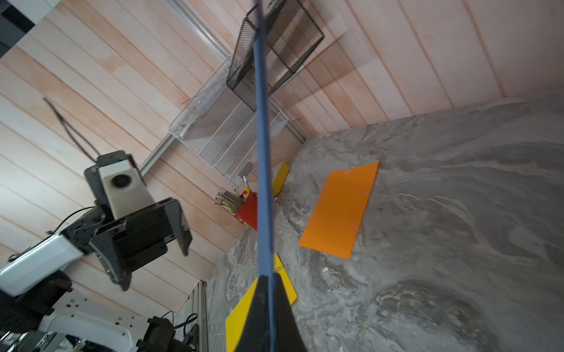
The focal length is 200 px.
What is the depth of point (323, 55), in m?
0.511
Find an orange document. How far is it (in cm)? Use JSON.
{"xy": [333, 224], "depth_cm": 43.5}
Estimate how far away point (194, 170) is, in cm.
77.8
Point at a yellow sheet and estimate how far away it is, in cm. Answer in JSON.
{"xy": [236, 320], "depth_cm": 49.2}
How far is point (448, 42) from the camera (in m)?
0.332
